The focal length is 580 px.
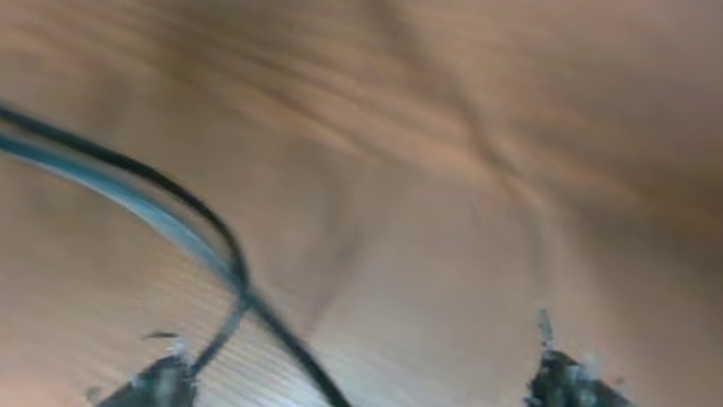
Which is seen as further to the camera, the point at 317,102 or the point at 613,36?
the point at 317,102

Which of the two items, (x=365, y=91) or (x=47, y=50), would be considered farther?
(x=47, y=50)

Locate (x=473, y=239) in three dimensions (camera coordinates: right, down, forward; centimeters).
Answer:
(5.1, 1.6, 26.7)

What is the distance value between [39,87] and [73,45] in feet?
0.114

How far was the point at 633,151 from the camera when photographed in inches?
10.20

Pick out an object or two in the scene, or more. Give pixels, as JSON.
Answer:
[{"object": "thin black cable", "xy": [237, 247]}]

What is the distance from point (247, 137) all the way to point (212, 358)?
116mm

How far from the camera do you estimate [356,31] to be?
0.311 meters

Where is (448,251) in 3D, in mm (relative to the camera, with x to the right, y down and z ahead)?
(40, 22, 269)

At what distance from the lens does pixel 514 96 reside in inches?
10.99

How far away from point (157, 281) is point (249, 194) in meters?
0.068

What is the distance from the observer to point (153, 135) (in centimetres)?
32.8

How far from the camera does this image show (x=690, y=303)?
238 millimetres

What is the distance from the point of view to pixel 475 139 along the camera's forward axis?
0.915ft

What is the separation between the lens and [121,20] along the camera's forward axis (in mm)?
357

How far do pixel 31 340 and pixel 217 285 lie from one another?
11.7cm

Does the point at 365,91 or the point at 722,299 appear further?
the point at 365,91

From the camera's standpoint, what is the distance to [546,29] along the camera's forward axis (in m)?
0.283
